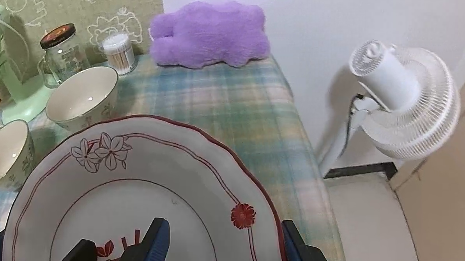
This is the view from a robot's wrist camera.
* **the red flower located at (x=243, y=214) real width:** 1.2 cm
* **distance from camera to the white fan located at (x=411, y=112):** 38.5 cm
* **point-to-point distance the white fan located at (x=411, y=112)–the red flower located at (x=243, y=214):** 49.8 cm
